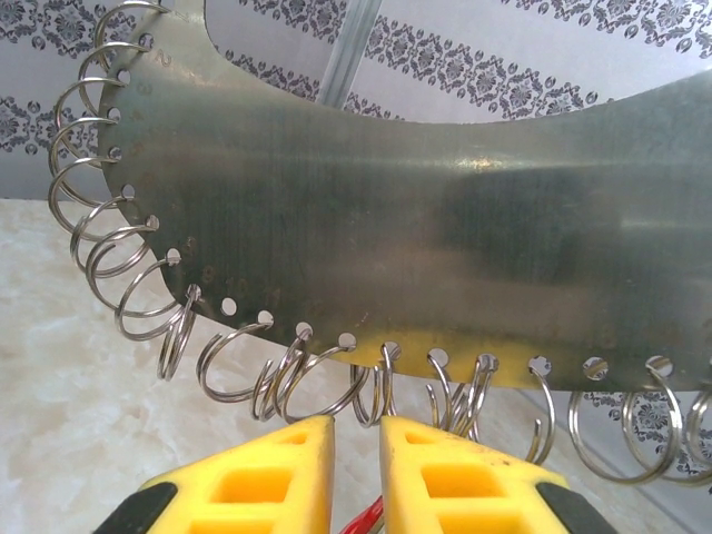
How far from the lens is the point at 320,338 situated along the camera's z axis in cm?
9.5

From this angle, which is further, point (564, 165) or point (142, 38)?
point (142, 38)

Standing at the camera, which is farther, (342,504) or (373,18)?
(373,18)

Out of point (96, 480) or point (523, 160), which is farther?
point (96, 480)

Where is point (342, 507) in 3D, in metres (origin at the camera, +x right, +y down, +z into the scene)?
(-0.011, 0.185, 0.341)

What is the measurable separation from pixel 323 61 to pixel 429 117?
0.23m

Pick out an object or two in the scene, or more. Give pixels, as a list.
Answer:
- keyring [391,375]
- red key [376,518]

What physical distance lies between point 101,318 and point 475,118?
1.830 ft

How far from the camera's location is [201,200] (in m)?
0.10

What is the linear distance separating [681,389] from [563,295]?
0.085 ft

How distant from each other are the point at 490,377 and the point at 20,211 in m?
0.61

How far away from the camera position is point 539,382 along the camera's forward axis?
8.3 centimetres

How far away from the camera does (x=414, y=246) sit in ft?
0.28

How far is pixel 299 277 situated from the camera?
9.4cm

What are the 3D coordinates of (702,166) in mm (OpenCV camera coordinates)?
(57, -17, 71)

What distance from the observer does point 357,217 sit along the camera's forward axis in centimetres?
8.8

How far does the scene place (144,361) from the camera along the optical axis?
392 mm

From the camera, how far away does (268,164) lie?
92 mm
